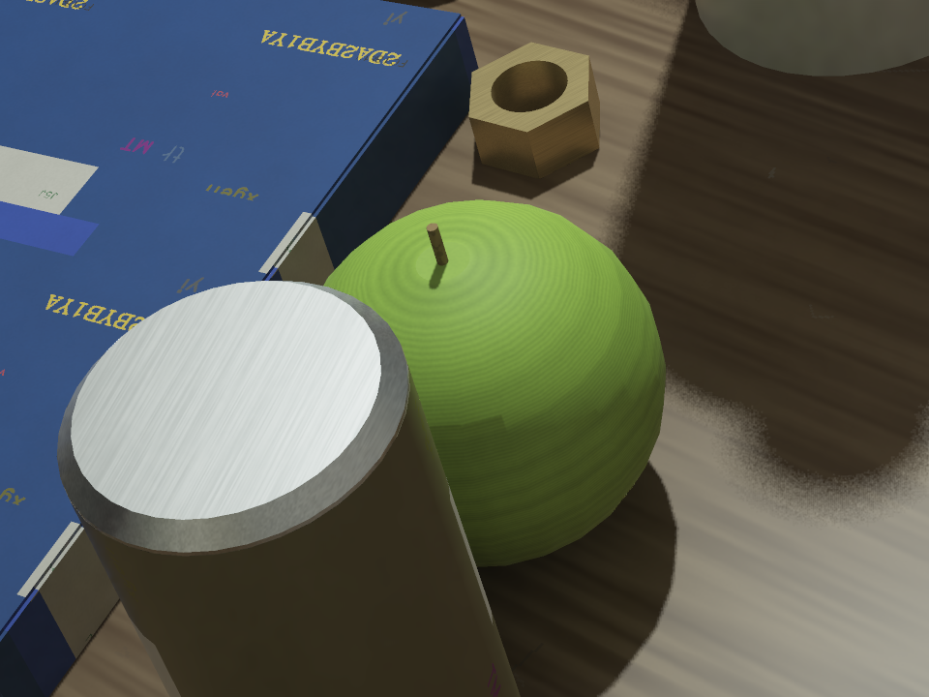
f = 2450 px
**Question:** I'm trying to figure out if pixel x=479, y=395 or pixel x=764, y=325 is closer to the camera. Which?
**Answer:** pixel x=479, y=395

**Question:** For this image, determine the depth of pixel x=181, y=270. Answer in centimetres.
**Answer:** 61cm

**Question:** What is the distance between the camera and pixel x=64, y=379, in centimetres?
**Answer:** 60cm

